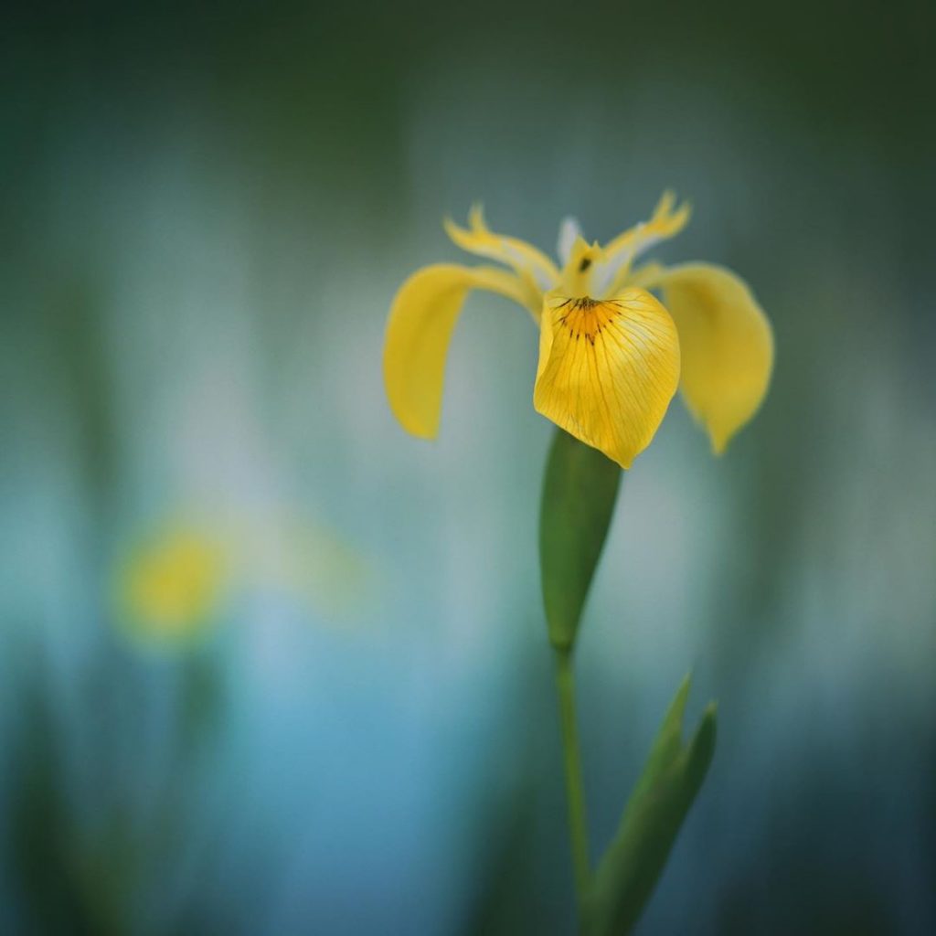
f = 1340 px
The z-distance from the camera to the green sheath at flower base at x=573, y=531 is 277 mm.
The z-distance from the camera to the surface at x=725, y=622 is 367 mm.
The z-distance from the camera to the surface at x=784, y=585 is 366 mm.
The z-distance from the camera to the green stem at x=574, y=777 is 289 mm.
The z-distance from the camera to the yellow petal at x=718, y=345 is 298 mm.
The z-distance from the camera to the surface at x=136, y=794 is 342 mm.
